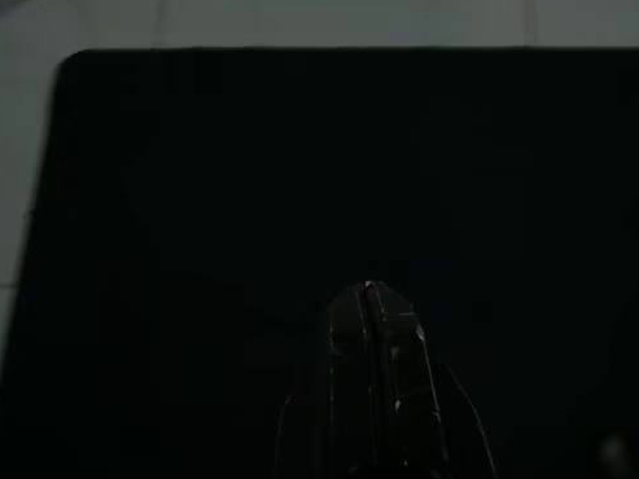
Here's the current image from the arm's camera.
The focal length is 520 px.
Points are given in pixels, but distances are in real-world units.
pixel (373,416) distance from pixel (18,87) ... 93cm
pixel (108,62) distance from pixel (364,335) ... 84cm
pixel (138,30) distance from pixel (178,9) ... 7cm
